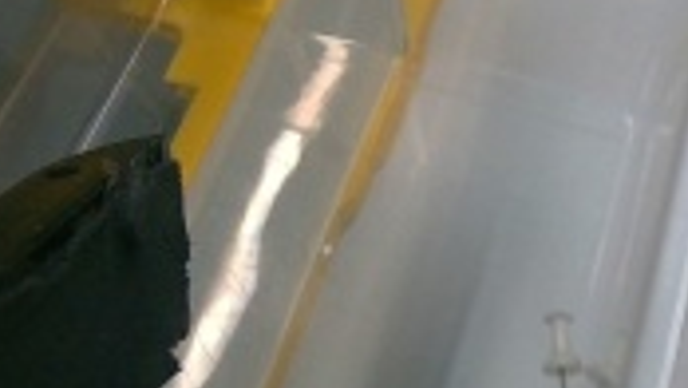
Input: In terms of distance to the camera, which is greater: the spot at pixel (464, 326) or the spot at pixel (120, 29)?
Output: spot at pixel (464, 326)
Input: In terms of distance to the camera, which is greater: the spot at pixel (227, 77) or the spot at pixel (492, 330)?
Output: spot at pixel (492, 330)
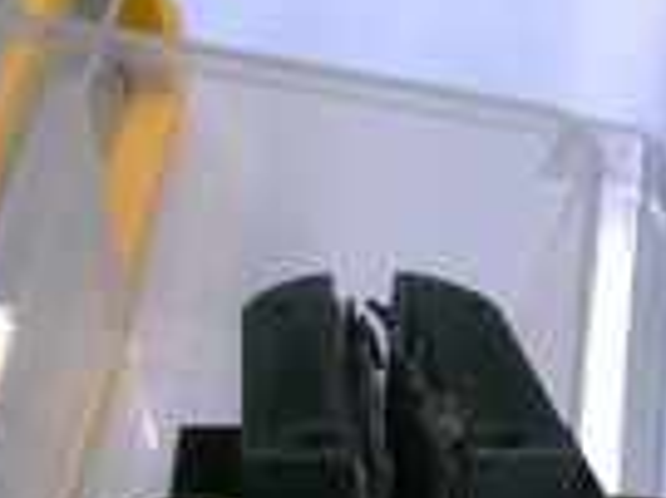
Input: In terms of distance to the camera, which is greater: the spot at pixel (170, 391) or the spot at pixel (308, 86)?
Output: spot at pixel (170, 391)
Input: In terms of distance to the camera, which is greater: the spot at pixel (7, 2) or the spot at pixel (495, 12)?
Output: spot at pixel (495, 12)
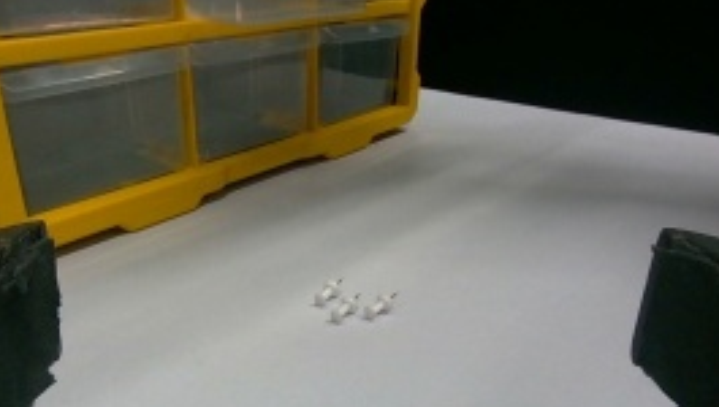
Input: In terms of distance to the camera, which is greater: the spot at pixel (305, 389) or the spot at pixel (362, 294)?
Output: spot at pixel (362, 294)
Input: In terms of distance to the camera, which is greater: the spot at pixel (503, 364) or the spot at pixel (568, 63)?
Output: spot at pixel (568, 63)
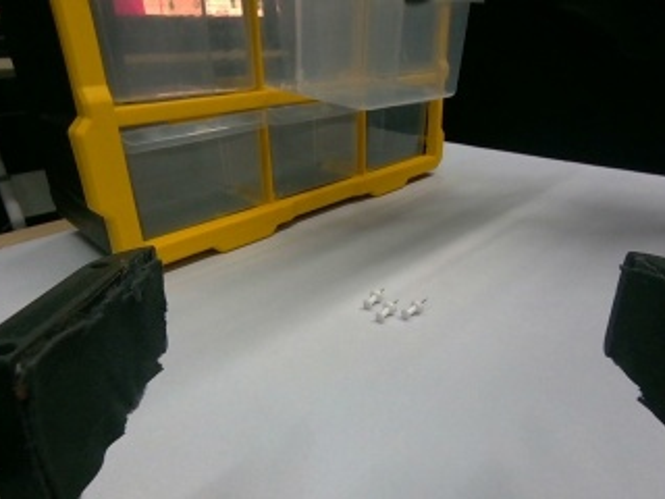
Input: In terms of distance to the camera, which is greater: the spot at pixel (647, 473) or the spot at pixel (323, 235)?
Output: spot at pixel (323, 235)
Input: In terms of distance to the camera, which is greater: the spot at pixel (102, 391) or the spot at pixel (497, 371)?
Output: spot at pixel (497, 371)
